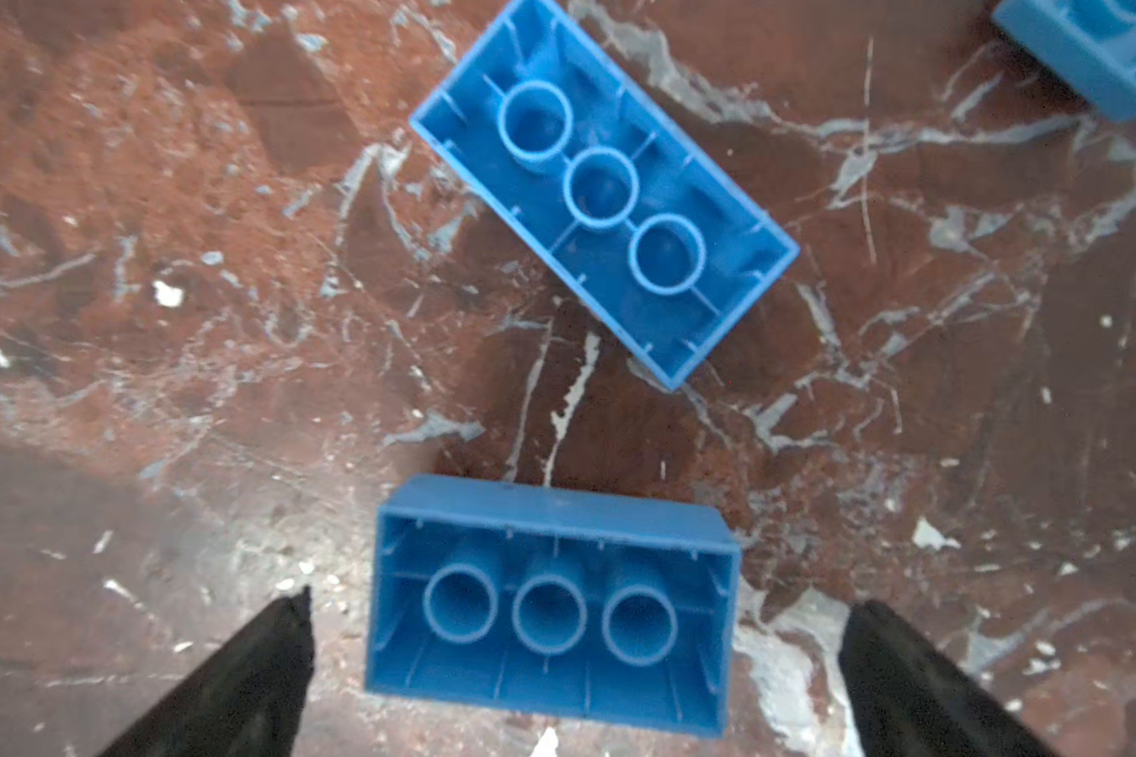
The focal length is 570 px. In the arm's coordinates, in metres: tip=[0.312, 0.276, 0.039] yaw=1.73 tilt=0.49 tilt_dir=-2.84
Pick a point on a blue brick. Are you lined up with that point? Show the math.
Blue brick: pixel (548, 600)
Where the gripper would land: (566, 600)
Error right in the picture ≈ -0.003 m
Error up in the picture ≈ -0.002 m
Picture right, in the arm's axes = (cos(yaw), sin(yaw)) = (cos(1.73), sin(1.73)) = (-0.159, 0.987)
Picture up, in the arm's axes = (-sin(yaw), cos(yaw)) = (-0.987, -0.159)
Move = error right × picture right + error up × picture up = -0.003 × (-0.159, 0.987) + (-0.002) × (-0.987, -0.159) = (0.002, -0.003) m
Goal = tip + move = (0.312, 0.276) + (0.002, -0.003) = (0.314, 0.273) m
Length of the move = √(0.002² + (-0.003)²) = 0.004 m
Lined up (within 0.02 m)? 0.004 < 0.02, so yes
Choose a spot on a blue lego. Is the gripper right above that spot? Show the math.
Blue lego: pixel (587, 168)
Where the gripper would land: (566, 600)
Error right in the picture ≈ 0.005 m
Error up in the picture ≈ 0.072 m
Picture right, in the arm's axes = (cos(yaw), sin(yaw)) = (cos(1.73), sin(1.73)) = (-0.159, 0.987)
Picture up, in the arm's axes = (-sin(yaw), cos(yaw)) = (-0.987, -0.159)
Move = error right × picture right + error up × picture up = 0.005 × (-0.159, 0.987) + 0.072 × (-0.987, -0.159) = (-0.072, -0.007) m
Goal = tip + move = (0.312, 0.276) + (-0.072, -0.007) = (0.240, 0.269) m
Length of the move = √((-0.072)² + (-0.007)²) = 0.072 m
Lined up (within 0.02 m)? 0.072 ≥ 0.02, so no
